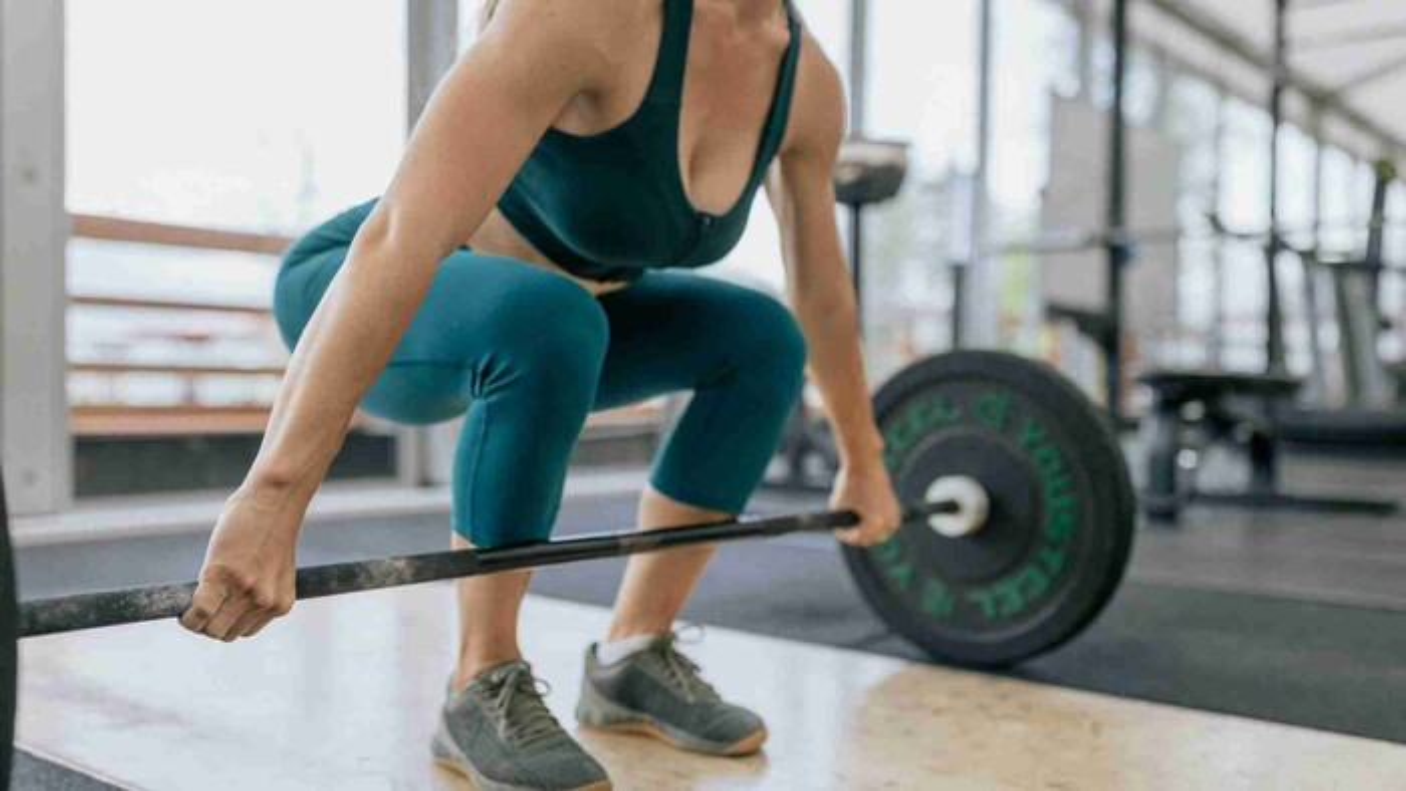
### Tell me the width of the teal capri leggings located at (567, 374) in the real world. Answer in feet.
about 1.0 ft

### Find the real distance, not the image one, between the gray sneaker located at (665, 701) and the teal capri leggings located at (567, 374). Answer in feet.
about 1.9 ft

